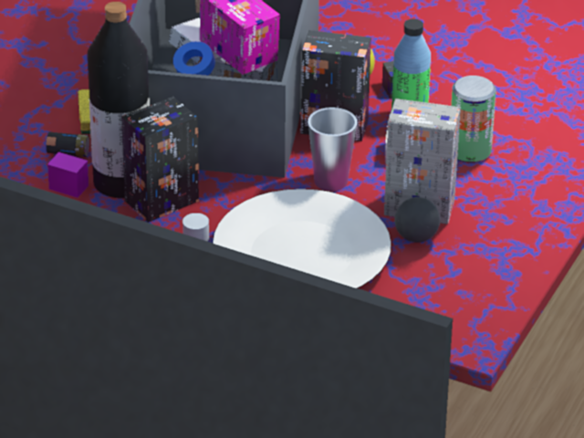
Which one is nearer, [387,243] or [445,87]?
[387,243]

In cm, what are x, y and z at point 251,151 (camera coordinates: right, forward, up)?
(-6.1, 374.6, 10.3)

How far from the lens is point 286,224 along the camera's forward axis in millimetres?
3670

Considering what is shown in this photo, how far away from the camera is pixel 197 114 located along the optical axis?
371.9cm

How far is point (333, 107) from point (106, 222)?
65.1cm

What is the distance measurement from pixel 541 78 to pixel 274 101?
52.7 centimetres

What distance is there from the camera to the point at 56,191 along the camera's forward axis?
3.734m

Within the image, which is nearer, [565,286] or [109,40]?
[109,40]

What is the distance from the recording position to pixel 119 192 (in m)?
3.715

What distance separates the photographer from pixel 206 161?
3.770 metres

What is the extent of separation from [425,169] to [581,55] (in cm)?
53.4

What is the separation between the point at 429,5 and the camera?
13.630 ft

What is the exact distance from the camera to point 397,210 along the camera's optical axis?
3627 mm

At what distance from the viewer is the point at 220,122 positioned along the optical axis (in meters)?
3.722

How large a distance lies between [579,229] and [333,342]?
2.021 ft

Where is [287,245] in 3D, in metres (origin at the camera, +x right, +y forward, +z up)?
(-0.006, 3.630, -0.038)

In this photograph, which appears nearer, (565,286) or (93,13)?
(93,13)
